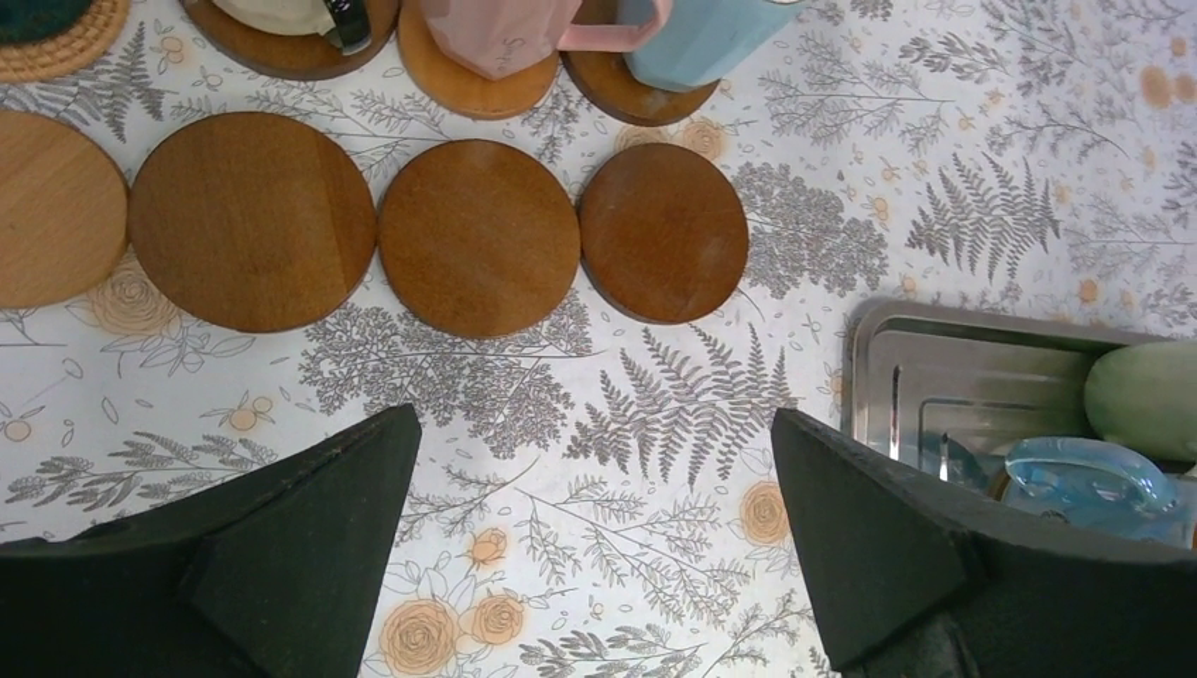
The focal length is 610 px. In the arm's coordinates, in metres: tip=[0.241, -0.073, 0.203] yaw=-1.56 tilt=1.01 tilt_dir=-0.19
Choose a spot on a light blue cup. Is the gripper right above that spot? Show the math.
Light blue cup: pixel (716, 28)
Where the gripper would land: (487, 415)
Gap right in the picture ≈ 0.089 m
Gap up in the picture ≈ 0.182 m
Picture right, in the arm's axes = (cos(yaw), sin(yaw)) = (cos(-1.56), sin(-1.56)) = (0.011, -1.000)
Picture up, in the arm's axes = (-sin(yaw), cos(yaw)) = (1.000, 0.011)
Move = gap right · picture right + gap up · picture up = 0.089 · (0.011, -1.000) + 0.182 · (1.000, 0.011) = (0.183, -0.087) m
Goal = tip + move = (0.241, -0.073) + (0.183, -0.087) = (0.424, -0.160) m
Length of the move = √(0.183² + (-0.087)²) = 0.203 m
Lined up (within 0.02 m)? 0.203 ≥ 0.02, so no
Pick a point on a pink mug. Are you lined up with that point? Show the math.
Pink mug: pixel (496, 36)
Where the gripper would land: (487, 415)
Gap right in the picture ≈ -0.010 m
Gap up in the picture ≈ 0.176 m
Picture right, in the arm's axes = (cos(yaw), sin(yaw)) = (cos(-1.56), sin(-1.56)) = (0.011, -1.000)
Picture up, in the arm's axes = (-sin(yaw), cos(yaw)) = (1.000, 0.011)
Move = gap right · picture right + gap up · picture up = -0.010 · (0.011, -1.000) + 0.176 · (1.000, 0.011) = (0.176, 0.012) m
Goal = tip + move = (0.241, -0.073) + (0.176, 0.012) = (0.417, -0.061) m
Length of the move = √(0.176² + 0.012²) = 0.176 m
Lined up (within 0.02 m)? 0.176 ≥ 0.02, so no
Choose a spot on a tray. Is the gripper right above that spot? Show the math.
Tray: pixel (966, 377)
Where the gripper would land: (487, 415)
Gap right in the picture ≈ 0.342 m
Gap up in the picture ≈ 0.026 m
Picture right, in the arm's axes = (cos(yaw), sin(yaw)) = (cos(-1.56), sin(-1.56)) = (0.011, -1.000)
Picture up, in the arm's axes = (-sin(yaw), cos(yaw)) = (1.000, 0.011)
Move = gap right · picture right + gap up · picture up = 0.342 · (0.011, -1.000) + 0.026 · (1.000, 0.011) = (0.030, -0.342) m
Goal = tip + move = (0.241, -0.073) + (0.030, -0.342) = (0.271, -0.415) m
Length of the move = √(0.030² + (-0.342)²) = 0.343 m
Lined up (within 0.02 m)? 0.343 ≥ 0.02, so no
